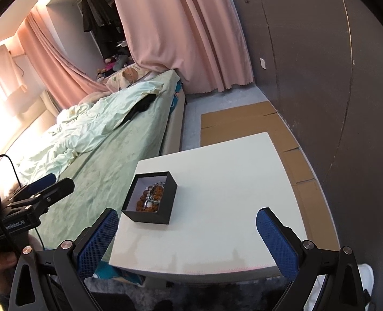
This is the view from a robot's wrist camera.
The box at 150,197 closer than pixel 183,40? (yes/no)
yes
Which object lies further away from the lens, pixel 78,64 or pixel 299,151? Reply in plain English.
The farther one is pixel 78,64.
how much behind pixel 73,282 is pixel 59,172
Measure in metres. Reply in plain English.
That's about 0.756 m.
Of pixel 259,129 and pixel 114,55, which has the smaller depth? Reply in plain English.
Pixel 259,129, I think.
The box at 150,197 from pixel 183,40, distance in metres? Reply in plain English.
Straight line: 1.579 m.
